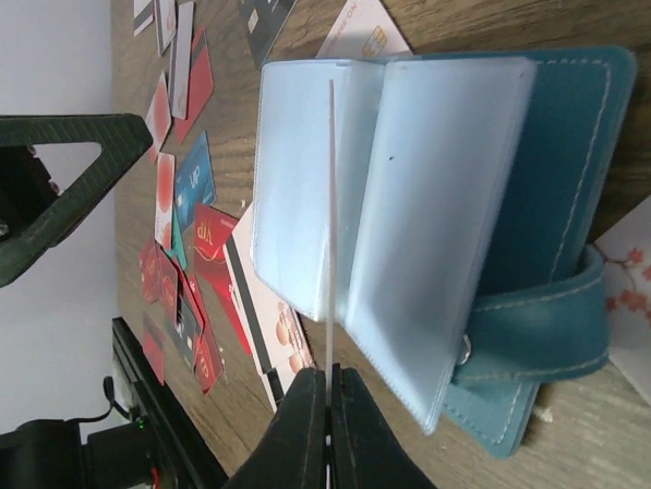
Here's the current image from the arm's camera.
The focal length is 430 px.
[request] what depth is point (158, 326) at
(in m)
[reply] 0.440
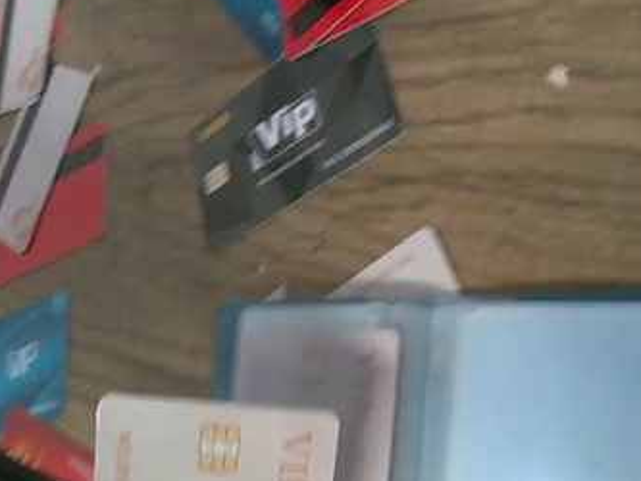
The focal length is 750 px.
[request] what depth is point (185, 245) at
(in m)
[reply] 0.274
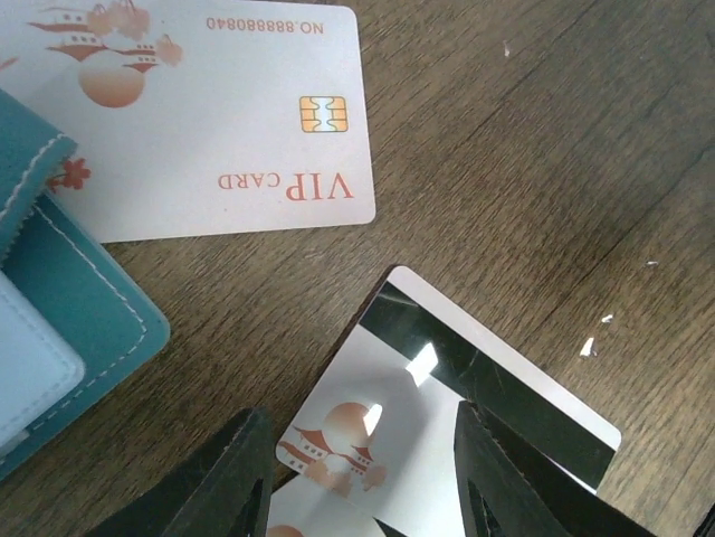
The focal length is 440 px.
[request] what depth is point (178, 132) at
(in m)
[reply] 0.097
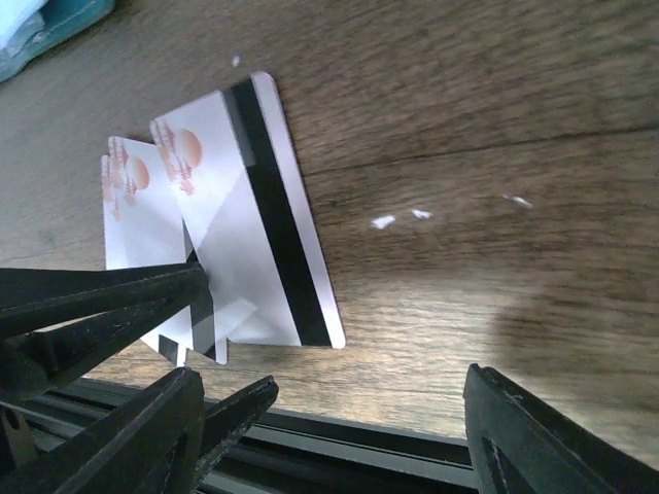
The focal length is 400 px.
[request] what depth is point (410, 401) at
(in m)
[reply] 0.123
